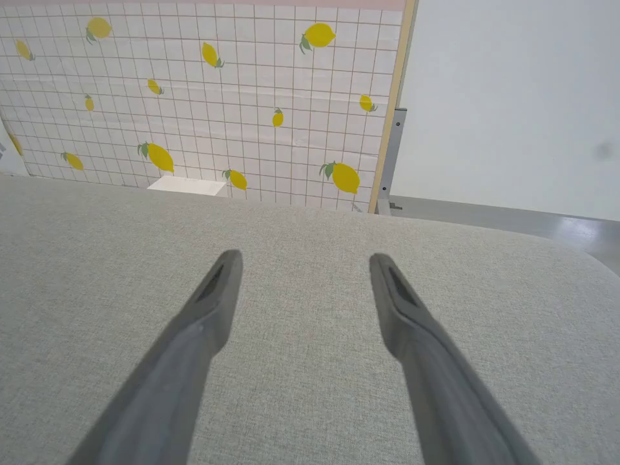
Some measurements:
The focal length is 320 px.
(1) How far is pixel [319, 217] from me, looking through this camera?
[A] 1.368 metres [B] 0.761 metres [C] 0.424 metres [D] 2.460 metres
Solution: [C]
(2) What distance separates pixel [309, 278] from the camera?
[A] 0.098 metres [B] 0.176 metres [C] 0.318 metres
Solution: [C]
(3) what is distance of pixel [602, 157] to the camera
[A] 0.479 metres [B] 0.962 metres [C] 0.679 metres [D] 1.363 metres
Solution: [B]
(4) Tell me the distance from the viewpoint to pixel [422, 108].
[A] 0.092 metres [B] 0.439 metres [C] 0.961 metres [D] 0.201 metres
Solution: [C]
(5) Estimate depth: pixel [201, 250].
[A] 0.490 metres [B] 0.343 metres
Solution: [B]
(6) How far does pixel [522, 362] lie from the point of view of this shot?
[A] 0.836 metres [B] 0.466 metres [C] 0.260 metres [D] 1.499 metres
Solution: [C]
(7) Work out how far pixel [199, 227] is from the camera's viewpoint.
[A] 0.794 metres [B] 0.383 metres
Solution: [B]
